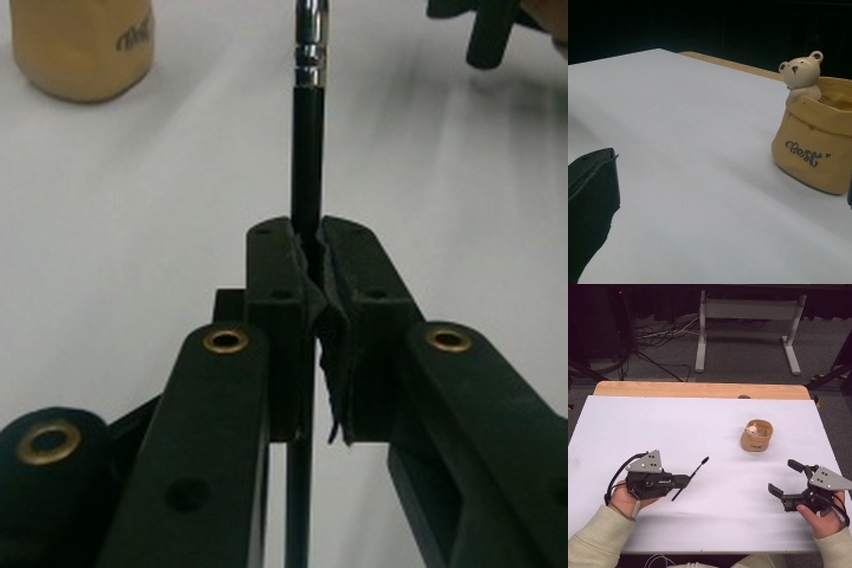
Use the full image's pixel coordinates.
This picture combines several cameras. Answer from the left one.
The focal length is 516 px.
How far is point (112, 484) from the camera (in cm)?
6.1
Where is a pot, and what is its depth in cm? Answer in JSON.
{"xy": [83, 45], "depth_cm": 27.5}
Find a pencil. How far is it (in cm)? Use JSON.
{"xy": [306, 131], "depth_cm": 9.5}
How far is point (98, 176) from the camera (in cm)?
26.4
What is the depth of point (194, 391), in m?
0.064
